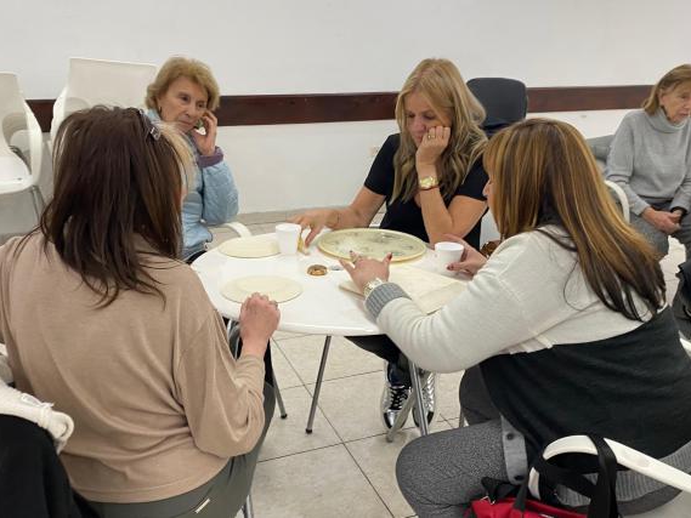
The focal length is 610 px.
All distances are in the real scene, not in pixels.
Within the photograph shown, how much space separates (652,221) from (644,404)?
2.18m

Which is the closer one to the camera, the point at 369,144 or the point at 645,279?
the point at 645,279

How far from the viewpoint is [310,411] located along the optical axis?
7.24ft

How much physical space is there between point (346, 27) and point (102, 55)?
1.56 meters

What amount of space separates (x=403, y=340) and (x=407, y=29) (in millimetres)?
3485

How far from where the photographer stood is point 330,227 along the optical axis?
6.65 feet

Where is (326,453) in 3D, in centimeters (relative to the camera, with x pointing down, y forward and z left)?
(65, 205, 7)

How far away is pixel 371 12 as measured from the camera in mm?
4087

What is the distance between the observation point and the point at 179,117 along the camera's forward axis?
2265 millimetres

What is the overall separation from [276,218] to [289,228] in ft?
8.89

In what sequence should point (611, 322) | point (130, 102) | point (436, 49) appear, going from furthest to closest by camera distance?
point (436, 49) > point (130, 102) > point (611, 322)

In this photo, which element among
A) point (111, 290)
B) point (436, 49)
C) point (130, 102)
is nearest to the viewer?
point (111, 290)

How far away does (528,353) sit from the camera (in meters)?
1.13

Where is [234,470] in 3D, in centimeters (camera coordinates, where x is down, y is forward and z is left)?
(41, 118, 22)

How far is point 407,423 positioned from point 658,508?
3.67ft

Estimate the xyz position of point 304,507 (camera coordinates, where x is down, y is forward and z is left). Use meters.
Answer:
(0.74, 1.81, 0.12)

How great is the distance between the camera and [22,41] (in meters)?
3.35

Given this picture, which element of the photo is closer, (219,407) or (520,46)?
(219,407)

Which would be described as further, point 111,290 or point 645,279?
point 645,279

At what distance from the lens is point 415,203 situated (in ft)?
6.70

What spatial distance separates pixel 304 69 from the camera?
405 centimetres

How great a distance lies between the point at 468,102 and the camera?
194 cm

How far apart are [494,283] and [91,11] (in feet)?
10.6
